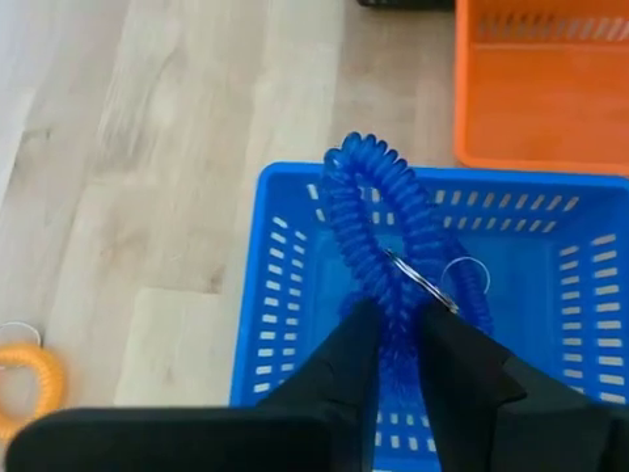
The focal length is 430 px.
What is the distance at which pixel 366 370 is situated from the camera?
2.68 inches

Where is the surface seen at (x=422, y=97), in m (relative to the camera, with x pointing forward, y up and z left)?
(0.240, 0.080, -0.063)

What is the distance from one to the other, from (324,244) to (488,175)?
0.304 ft

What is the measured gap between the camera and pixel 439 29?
24.9 cm

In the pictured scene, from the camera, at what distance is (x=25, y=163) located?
0.884 feet

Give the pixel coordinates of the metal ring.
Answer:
(413,277)

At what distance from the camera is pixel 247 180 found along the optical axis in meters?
0.245

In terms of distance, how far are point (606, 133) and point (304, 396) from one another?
0.782ft

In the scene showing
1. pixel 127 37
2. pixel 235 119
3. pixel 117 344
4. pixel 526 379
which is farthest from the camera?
pixel 127 37

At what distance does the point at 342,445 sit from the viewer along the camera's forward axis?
0.136 feet

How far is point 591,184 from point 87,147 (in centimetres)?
26.9

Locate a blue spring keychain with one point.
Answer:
[376, 215]

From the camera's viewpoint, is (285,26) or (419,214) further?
(285,26)

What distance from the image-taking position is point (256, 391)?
173 mm

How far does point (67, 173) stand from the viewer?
0.263 meters

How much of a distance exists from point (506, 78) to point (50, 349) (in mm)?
293

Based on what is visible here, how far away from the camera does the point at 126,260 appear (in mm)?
244

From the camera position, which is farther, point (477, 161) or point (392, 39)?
point (392, 39)

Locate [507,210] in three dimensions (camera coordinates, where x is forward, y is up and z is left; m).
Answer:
(0.186, 0.012, -0.088)
